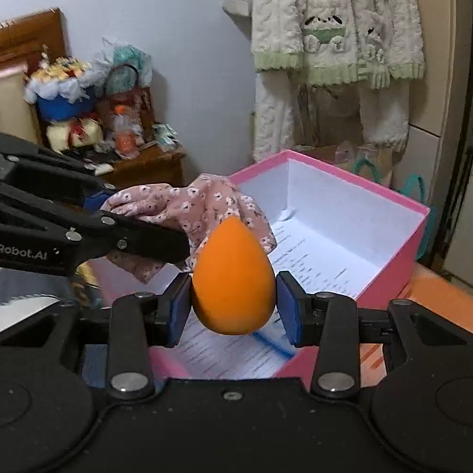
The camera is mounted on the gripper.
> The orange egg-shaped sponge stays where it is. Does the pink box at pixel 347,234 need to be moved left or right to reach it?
left
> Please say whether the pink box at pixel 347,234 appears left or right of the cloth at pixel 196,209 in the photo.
right
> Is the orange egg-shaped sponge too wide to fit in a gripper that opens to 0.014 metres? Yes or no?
yes
